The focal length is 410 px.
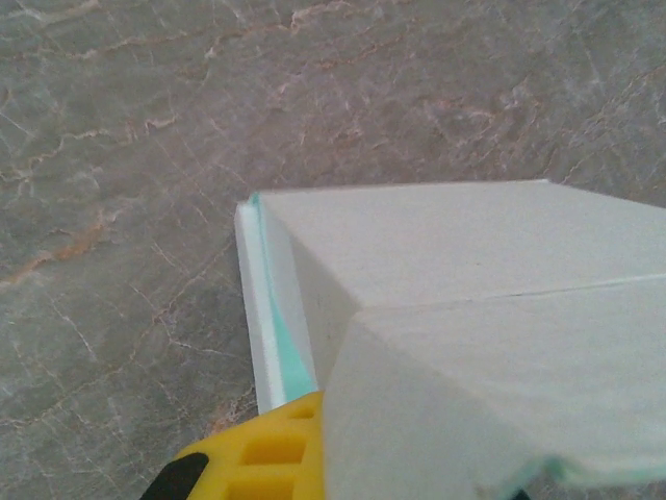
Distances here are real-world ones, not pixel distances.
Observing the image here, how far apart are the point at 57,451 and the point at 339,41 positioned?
0.232 metres

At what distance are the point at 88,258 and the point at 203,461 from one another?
13.8cm

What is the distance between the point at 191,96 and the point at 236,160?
3.7cm

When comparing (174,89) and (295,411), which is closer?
(295,411)

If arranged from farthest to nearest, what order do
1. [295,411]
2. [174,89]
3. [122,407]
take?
[174,89] → [122,407] → [295,411]

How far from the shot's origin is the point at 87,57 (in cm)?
18.3

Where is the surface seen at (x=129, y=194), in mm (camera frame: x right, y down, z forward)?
(-88, -25, 180)

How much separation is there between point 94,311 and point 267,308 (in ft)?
0.237

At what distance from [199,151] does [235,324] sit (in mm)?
82

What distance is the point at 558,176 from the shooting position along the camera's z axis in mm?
253

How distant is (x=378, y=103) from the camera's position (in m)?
0.223

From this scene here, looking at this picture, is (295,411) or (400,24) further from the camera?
(400,24)

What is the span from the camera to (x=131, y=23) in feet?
0.624

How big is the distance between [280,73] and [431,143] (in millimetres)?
90

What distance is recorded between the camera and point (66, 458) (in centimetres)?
16.0

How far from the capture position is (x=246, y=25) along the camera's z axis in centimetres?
20.7

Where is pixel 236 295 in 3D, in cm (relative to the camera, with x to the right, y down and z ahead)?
(-4.2, 2.0, 18.8)

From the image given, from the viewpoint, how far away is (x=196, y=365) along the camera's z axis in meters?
0.179

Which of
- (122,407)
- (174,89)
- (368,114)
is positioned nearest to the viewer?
(122,407)

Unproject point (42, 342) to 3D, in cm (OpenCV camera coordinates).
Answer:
(-11.5, 3.7, 16.3)

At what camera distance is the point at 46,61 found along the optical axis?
0.177 m

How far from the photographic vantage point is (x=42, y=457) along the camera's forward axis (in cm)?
15.8
